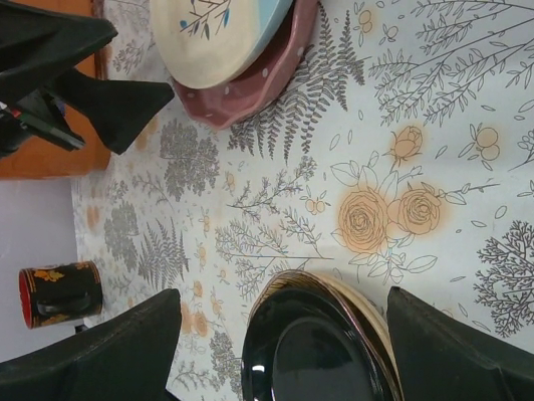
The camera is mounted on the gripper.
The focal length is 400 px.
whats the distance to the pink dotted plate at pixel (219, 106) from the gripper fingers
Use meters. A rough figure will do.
0.25 meters
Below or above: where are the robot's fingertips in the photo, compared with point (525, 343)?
above
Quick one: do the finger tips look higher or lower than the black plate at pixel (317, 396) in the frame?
higher
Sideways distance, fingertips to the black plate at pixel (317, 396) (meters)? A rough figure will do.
0.02 meters to the right
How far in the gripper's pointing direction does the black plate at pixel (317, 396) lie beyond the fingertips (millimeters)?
12 millimeters
